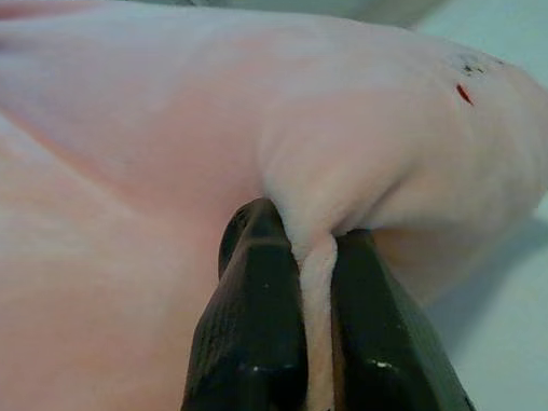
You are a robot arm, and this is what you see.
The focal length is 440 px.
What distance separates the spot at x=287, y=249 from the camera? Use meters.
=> 0.08 m
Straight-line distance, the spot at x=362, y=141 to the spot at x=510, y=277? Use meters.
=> 0.24 m
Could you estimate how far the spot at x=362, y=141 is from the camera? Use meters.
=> 0.08 m
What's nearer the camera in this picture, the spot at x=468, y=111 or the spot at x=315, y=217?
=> the spot at x=315, y=217
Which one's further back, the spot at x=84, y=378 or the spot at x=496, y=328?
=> the spot at x=496, y=328
